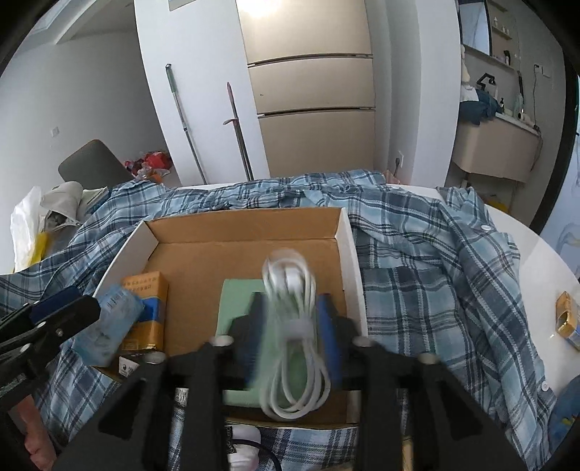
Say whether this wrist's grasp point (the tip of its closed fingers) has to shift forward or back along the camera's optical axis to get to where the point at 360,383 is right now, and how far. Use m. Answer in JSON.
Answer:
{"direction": "back", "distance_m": 0.069}

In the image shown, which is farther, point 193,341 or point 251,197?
point 251,197

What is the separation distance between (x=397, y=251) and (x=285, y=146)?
0.894m

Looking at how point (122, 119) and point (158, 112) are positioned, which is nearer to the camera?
point (158, 112)

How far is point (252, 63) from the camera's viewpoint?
699 millimetres

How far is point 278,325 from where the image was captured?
12.6 cm

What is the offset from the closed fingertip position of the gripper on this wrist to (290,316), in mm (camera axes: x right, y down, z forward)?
(0, 8, 1)

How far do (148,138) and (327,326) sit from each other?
3.511 m

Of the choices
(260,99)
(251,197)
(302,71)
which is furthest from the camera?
(260,99)

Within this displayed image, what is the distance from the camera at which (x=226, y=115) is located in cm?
132.1

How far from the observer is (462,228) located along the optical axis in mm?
167

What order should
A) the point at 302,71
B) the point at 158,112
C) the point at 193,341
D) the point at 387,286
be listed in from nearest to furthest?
1. the point at 193,341
2. the point at 387,286
3. the point at 302,71
4. the point at 158,112

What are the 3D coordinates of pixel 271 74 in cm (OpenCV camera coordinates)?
(-7.4, -69.5, 73.1)

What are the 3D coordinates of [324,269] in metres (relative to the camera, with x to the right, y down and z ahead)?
(0.033, 0.026, 0.205)

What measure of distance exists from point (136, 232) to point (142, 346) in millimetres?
139

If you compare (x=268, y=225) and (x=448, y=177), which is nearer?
(x=268, y=225)

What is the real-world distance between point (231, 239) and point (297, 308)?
0.135 meters

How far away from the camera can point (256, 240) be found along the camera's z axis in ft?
0.784

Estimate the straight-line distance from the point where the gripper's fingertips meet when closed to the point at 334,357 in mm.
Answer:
59

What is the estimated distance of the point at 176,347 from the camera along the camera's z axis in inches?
6.23

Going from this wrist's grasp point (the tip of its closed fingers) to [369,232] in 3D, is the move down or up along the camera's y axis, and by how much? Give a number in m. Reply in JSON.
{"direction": "up", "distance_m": 0.046}

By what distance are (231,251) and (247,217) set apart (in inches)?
1.59

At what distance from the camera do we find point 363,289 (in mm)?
186

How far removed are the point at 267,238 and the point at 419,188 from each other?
24.6 cm

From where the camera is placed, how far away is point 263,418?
11.4cm

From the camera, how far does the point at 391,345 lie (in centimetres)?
14.4

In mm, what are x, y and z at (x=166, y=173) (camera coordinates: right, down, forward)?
(-1559, -880, 2443)
